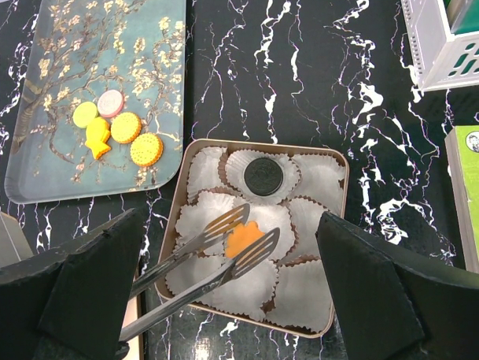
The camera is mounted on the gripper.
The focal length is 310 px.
Question: Which side of the pink cookie @ column 111, row 102 do I put my fingers on to slide it closer to the gripper, left or right, in the camera view?
Answer: left

Question: Would you disagree or agree that, from the camera's view, the orange flower cookie @ column 145, row 151 is not on the gripper's left?
Answer: disagree

Question: Because of the orange flower cookie @ column 145, row 151, which side of the frame is the risky lane, right or left?
Answer: left

